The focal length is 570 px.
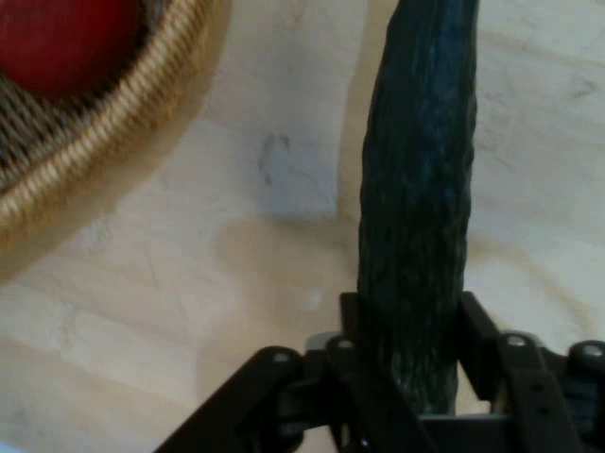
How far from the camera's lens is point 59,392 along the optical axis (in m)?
0.235

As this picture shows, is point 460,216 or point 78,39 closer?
point 460,216

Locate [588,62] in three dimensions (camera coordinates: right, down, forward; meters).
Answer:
(0.110, -0.063, 0.222)

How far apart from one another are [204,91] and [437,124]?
0.122 m

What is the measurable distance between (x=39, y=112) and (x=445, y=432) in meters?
0.223

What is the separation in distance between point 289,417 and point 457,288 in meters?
0.060

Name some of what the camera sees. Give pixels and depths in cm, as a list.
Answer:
- cucumber [421, 189]: 14.9 cm

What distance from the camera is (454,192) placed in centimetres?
15.0

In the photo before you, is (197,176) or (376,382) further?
(197,176)

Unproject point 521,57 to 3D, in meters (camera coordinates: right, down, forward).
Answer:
(0.085, -0.066, 0.224)

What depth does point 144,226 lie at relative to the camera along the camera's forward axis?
0.236 m

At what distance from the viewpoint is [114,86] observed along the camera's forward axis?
0.814ft

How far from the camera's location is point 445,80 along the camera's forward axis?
14.5 cm

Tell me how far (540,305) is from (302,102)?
121 millimetres

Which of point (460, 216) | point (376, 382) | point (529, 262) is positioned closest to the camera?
point (376, 382)

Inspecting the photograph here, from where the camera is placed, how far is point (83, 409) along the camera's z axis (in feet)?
0.765

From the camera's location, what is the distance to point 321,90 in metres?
0.230

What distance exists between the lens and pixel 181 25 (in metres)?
0.205
